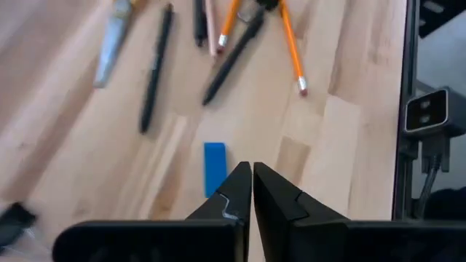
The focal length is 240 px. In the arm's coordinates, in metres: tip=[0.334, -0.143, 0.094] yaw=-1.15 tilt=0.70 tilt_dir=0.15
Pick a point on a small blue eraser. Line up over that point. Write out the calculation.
Small blue eraser: pixel (215, 167)
Going straight down, the gripper lands at: (218, 193)
Offset right in the image ≈ -0.005 m
Offset up in the image ≈ 0.022 m
Image right, in the arm's axes = (cos(yaw), sin(yaw)) = (cos(-1.15), sin(-1.15)) = (0.408, -0.913)
Image up, in the arm's axes = (-sin(yaw), cos(yaw)) = (0.913, 0.408)
Move = offset right × image right + offset up × image up = -0.005 × (0.408, -0.913) + 0.022 × (0.913, 0.408) = (0.018, 0.014) m
New position = tip + move = (0.334, -0.143) + (0.018, 0.014) = (0.352, -0.129) m
Length of the move = √(0.018² + 0.014²) = 0.023 m
Lined up to begin with (within 0.02 m)? 0.023 ≥ 0.02, so no
